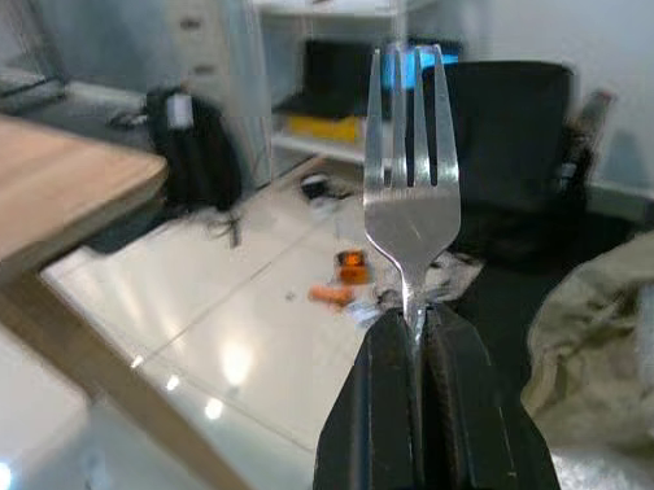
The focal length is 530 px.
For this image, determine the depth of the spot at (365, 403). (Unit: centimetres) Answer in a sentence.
The camera's distance to the spot at (365, 403) comes out to 7.5 centimetres.
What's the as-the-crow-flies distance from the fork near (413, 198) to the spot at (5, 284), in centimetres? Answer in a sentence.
The straight-line distance between the fork near (413, 198) and the spot at (5, 284) is 39.3 centimetres.
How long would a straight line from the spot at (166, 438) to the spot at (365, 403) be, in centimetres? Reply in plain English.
Straight-line distance, the spot at (166, 438) to the spot at (365, 403): 68.5 centimetres.
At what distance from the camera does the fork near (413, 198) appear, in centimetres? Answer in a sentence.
The fork near (413, 198) is at a depth of 12.6 centimetres.
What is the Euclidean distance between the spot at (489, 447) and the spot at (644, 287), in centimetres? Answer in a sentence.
In the real scene, the spot at (489, 447) and the spot at (644, 287) are separated by 79.6 centimetres, point to point.
